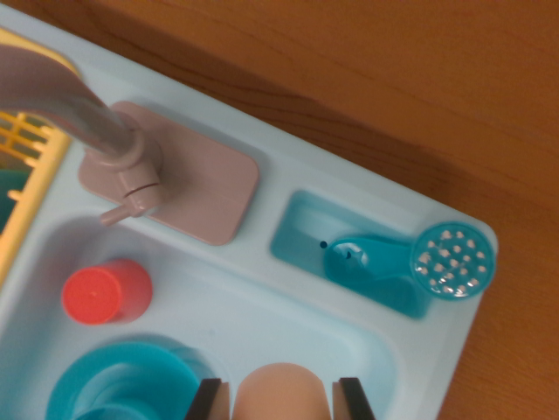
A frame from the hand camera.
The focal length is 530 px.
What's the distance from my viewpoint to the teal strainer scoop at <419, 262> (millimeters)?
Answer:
278 mm
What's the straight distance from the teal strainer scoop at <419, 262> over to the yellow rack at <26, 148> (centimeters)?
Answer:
23.4 cm
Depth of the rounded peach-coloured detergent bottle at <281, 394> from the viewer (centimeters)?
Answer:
14.7 cm
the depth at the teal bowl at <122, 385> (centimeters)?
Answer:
32.2 cm
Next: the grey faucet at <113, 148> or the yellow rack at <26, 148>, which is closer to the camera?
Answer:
The grey faucet
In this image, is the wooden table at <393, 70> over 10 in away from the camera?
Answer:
Yes
